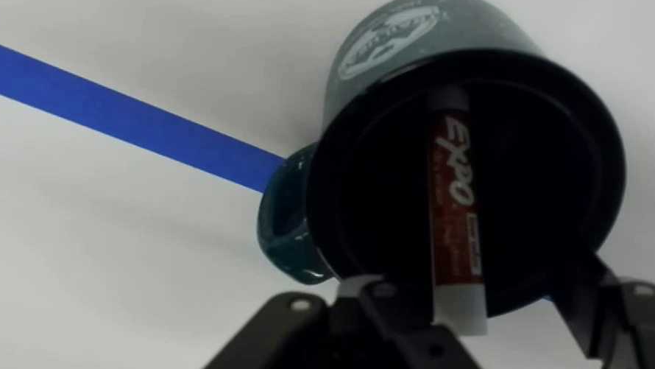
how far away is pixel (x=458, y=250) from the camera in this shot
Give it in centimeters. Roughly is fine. around 18 cm
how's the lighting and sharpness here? dim inside the mug, a bit soft and blurry
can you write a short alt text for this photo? an expo marker sticks out of a dark-rimmed mug on a white surface, with black gripper fingers at the bottom edge.
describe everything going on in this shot a mug with a dark inside, a teal handle and a white printed logo is on a white surface, with a brownish-red and white expo marker in its opening. a strip of blue runs diagonally across the surface toward the mug. black gripper parts come in from the bottom of the frame, close to the mug and marker.
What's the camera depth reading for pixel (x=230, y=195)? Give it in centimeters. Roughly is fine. around 28 cm
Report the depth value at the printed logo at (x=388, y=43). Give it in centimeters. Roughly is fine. around 18 cm
